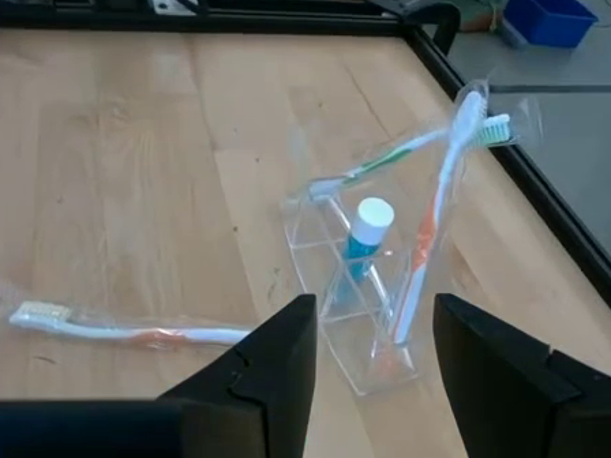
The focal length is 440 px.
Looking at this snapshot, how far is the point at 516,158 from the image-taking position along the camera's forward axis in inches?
17.78

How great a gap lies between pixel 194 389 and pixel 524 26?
3.191 m

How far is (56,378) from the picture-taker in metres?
0.268

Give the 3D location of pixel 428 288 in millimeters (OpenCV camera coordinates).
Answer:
(101, 48, 351)

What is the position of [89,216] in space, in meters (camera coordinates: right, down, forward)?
(-0.165, -0.010, 0.345)

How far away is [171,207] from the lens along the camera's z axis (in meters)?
0.363

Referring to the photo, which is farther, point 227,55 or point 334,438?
point 227,55

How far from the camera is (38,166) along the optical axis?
1.205 ft

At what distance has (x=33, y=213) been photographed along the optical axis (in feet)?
1.111

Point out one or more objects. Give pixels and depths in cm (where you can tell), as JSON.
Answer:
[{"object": "orange-and-white toothbrush", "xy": [430, 221], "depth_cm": 25.7}, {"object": "clear cup", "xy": [363, 295]}, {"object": "green-handled toothbrush", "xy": [388, 157], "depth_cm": 30.4}]

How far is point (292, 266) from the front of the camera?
1.130ft

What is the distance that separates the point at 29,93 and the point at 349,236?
0.344 meters

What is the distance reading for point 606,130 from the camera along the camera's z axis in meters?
2.201

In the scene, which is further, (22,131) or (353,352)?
(22,131)

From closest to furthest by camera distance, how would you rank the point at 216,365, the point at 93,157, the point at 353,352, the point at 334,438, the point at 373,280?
the point at 216,365 → the point at 334,438 → the point at 353,352 → the point at 373,280 → the point at 93,157

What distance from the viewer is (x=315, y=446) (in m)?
0.264

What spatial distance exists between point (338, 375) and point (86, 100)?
0.346 m

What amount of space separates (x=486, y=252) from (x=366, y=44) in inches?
13.70
